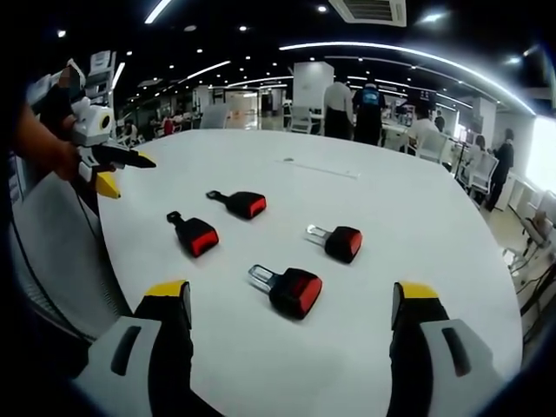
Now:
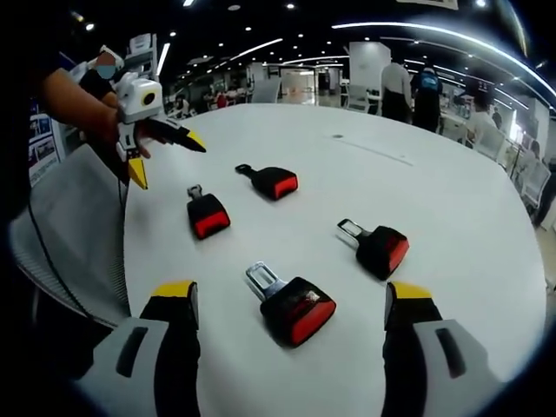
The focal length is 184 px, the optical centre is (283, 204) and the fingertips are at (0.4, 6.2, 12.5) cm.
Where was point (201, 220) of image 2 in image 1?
[195, 239]
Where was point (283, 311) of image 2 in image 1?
[289, 291]
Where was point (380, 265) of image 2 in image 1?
[345, 253]
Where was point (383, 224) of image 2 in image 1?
[340, 225]
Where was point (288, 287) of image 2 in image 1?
[285, 276]
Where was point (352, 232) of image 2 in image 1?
[318, 234]
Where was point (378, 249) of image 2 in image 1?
[340, 242]
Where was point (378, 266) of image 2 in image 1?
[343, 254]
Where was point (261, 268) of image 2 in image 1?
[259, 268]
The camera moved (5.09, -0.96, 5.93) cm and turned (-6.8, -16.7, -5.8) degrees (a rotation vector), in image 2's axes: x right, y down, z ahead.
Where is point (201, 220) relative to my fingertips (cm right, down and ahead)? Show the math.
Match in image 1: (195, 239)
Lens distortion: small
Corrected for the turn = (195, 239) rotated by (6.8, 16.7, 5.8) degrees = (253, 209)
Parallax in x = 253 − 201 = 52 px
Pixels from centre = 253 − 283 = -30 px
Depth = (focal length × move right − pixels from centre × move ahead) ÷ parallax = (184 × 5.09 − (-30) × 5.93) ÷ 52 = (936.56 − (-177.9)) ÷ 52 = 1114.46 ÷ 52 = 21.4 cm
Right of the camera ≈ -10.4 cm
Down from the camera ≈ 2.0 cm
From the fingertips = (right, down, depth) − fingertips = (-10.4, 2.0, 21.4) − (0.4, 6.2, 12.5) = (-10.8, -4.2, 8.9) cm
Between the fingers? no
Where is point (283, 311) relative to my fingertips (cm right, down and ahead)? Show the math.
Match in image 1: (289, 291)
Lens distortion: large, but it has little effect on this depth
Corrected for the turn = (289, 291) rotated by (6.8, 16.7, 5.8) degrees = (335, 272)
Parallax in x = 335 − 283 = 52 px
Pixels from centre = 335 − 283 = 52 px
Depth = (focal length × move right − pixels from centre × move ahead) ÷ parallax = (184 × 5.09 − 52 × 5.93) ÷ 52 = (936.56 − 308.36) ÷ 52 = 628.2 ÷ 52 = 12.1 cm
Right of the camera ≈ 0.0 cm
Down from the camera ≈ 8.0 cm
From the fingertips = (right, down, depth) − fingertips = (0.0, 8.0, 12.1) − (0.4, 6.2, 12.5) = (-0.4, 1.8, -0.4) cm
Between the fingers? maybe
